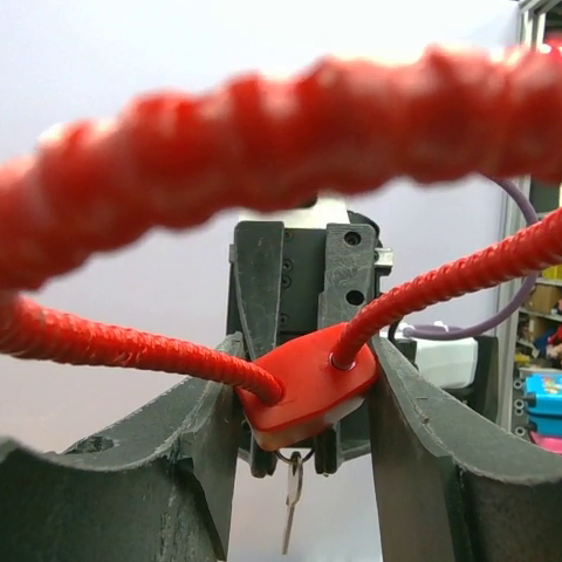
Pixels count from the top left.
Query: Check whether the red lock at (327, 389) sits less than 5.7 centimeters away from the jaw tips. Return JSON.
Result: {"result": true}
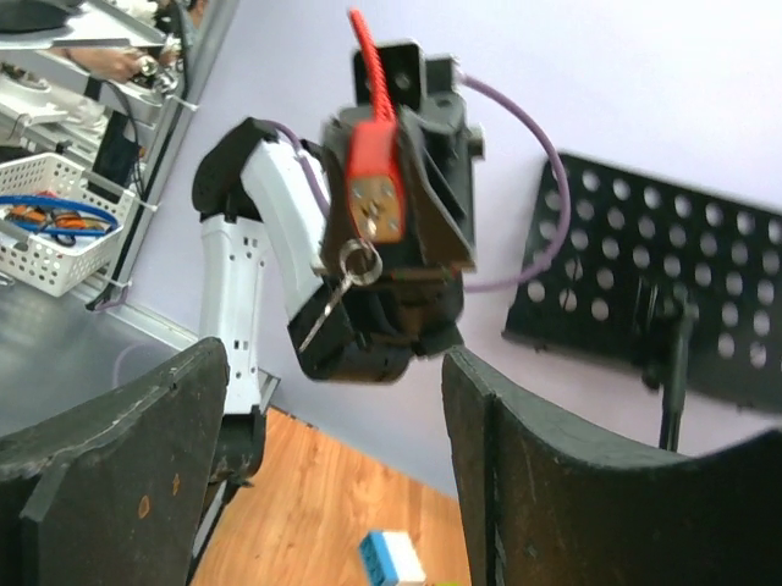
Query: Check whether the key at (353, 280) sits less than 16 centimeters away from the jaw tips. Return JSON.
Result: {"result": true}
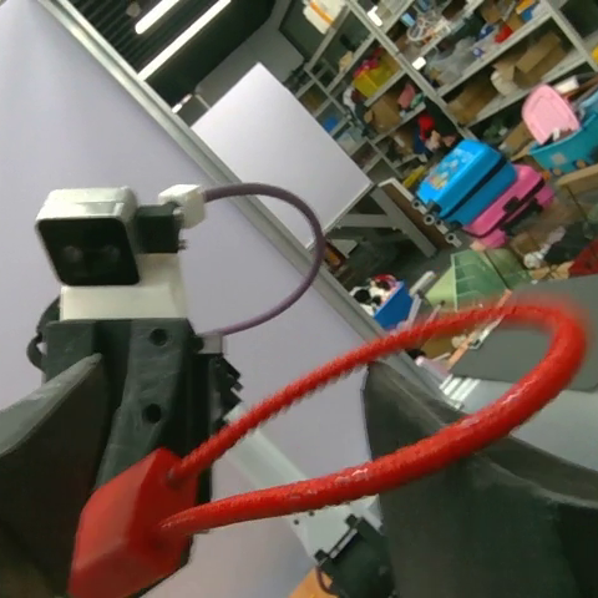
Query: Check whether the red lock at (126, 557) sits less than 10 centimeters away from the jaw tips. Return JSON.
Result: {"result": true}
